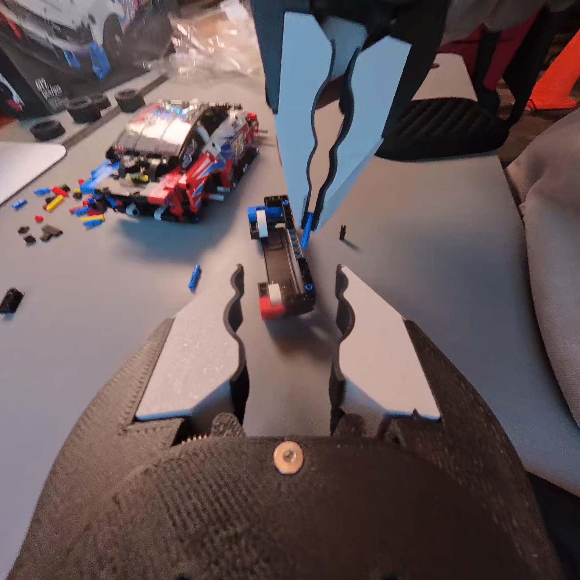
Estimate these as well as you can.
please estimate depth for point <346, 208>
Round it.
Approx. 26 cm
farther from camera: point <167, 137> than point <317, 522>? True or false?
True
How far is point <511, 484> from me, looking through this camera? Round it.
Approx. 5 cm
